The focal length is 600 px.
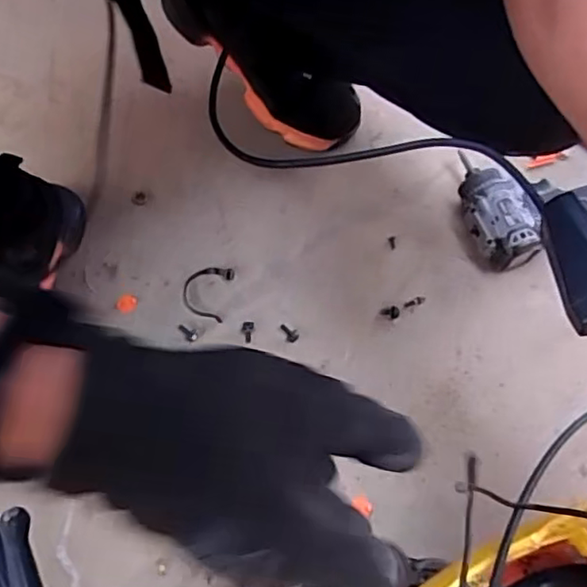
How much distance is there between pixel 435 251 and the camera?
0.663m

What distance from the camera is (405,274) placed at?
653mm

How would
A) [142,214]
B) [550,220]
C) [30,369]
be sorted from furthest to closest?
[142,214]
[550,220]
[30,369]

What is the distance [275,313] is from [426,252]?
182mm

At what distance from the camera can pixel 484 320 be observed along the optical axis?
2.101 ft

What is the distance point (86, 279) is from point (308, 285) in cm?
24.2

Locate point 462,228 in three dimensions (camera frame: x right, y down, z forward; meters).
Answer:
(0.191, -0.074, 0.677)

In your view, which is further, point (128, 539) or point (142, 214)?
point (142, 214)

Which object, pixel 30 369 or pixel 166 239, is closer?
pixel 30 369

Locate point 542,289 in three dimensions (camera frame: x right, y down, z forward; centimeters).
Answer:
(27.3, -0.4, 65.8)

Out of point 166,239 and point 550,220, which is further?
point 166,239

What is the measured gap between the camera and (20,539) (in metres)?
0.293

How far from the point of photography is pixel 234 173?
70.9 centimetres

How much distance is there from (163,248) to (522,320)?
401 mm

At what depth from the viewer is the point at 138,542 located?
21.63 inches

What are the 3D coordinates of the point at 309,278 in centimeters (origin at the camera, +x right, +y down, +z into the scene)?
(1.8, -1.7, 65.2)

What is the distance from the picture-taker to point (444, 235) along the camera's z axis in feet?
2.206

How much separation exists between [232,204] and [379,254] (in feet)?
0.589

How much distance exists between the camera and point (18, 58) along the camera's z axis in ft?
2.474

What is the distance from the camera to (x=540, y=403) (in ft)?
1.998

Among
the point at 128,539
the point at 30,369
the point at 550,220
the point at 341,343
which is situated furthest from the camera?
the point at 341,343

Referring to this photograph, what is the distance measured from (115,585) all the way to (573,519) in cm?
39.4
